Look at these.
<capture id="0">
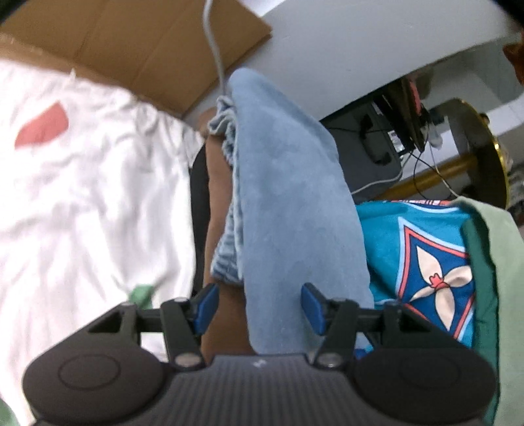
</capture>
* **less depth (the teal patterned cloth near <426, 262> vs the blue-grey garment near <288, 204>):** the blue-grey garment
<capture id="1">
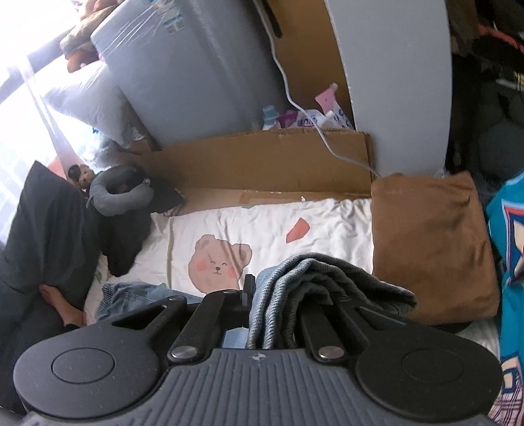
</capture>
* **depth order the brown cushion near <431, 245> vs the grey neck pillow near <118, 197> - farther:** the grey neck pillow
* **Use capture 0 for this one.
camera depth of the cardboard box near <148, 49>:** 25.0 cm
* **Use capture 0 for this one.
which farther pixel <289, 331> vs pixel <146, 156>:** pixel <146, 156>
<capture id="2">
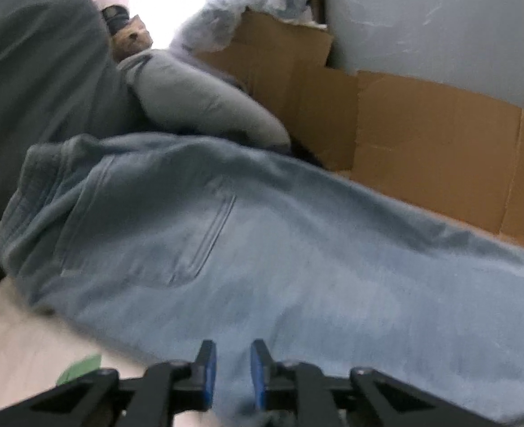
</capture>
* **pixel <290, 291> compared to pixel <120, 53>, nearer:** pixel <290, 291>
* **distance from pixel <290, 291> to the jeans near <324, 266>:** 4.7 cm
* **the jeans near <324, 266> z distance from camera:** 30.3 cm
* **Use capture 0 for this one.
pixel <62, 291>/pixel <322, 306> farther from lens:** pixel <62, 291>
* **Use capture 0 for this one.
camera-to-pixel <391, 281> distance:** 33.3 cm
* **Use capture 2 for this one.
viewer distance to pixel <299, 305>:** 26.3 cm
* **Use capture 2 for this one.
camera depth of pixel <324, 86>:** 54.5 cm
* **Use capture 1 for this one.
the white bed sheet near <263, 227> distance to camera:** 75.0 cm
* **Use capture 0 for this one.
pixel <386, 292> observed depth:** 34.6 cm
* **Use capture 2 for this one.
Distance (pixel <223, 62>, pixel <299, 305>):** 49.0 cm
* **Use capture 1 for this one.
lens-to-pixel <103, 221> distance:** 87.9 cm
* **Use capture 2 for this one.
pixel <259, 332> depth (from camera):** 23.6 cm
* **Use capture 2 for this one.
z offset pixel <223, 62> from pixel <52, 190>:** 28.4 cm
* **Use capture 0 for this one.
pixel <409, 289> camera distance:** 30.7 cm
